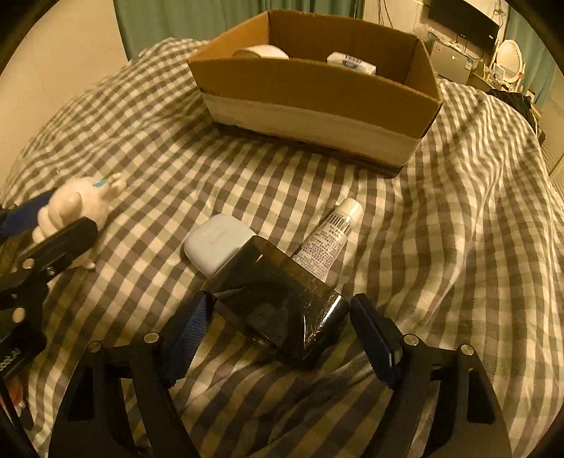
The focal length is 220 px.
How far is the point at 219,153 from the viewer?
0.691 ft

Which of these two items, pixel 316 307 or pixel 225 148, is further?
pixel 225 148

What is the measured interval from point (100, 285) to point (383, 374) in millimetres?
179

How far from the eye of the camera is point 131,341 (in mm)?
113

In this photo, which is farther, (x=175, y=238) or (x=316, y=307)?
(x=175, y=238)

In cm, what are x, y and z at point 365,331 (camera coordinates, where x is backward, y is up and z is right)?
(-9.1, -4.5, 3.9)

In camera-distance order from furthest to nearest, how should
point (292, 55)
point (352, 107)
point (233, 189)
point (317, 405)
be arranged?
point (292, 55) → point (233, 189) → point (352, 107) → point (317, 405)

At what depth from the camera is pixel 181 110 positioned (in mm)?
209

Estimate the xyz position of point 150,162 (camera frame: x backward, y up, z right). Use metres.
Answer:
(-0.176, 0.073, -0.130)

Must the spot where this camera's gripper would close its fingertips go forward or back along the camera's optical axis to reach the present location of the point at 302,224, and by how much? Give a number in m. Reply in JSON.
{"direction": "forward", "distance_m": 0.051}

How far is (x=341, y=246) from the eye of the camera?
16.1cm

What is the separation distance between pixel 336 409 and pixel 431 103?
0.660 ft

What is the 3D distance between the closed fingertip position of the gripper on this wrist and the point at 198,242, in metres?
0.070

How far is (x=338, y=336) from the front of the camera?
4.45 inches

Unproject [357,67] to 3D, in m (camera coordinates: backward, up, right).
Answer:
(-0.162, 0.173, 0.077)

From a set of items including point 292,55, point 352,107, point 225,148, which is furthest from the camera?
point 292,55

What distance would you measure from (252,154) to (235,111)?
49 mm

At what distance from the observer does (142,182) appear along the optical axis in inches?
6.44

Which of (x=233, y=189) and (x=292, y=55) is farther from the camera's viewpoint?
(x=292, y=55)

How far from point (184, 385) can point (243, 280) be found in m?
0.084

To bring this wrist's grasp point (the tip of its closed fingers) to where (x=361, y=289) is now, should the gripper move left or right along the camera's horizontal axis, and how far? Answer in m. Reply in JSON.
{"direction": "right", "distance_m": 0.054}

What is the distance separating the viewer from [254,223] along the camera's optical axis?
177 mm

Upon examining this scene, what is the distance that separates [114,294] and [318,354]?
0.143 meters

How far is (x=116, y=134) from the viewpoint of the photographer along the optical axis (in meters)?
0.164

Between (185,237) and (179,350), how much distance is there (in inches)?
4.21

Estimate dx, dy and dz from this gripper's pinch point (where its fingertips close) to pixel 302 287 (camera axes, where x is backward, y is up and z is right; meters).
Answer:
(0.016, 0.009, 0.010)

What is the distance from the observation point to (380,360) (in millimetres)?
72
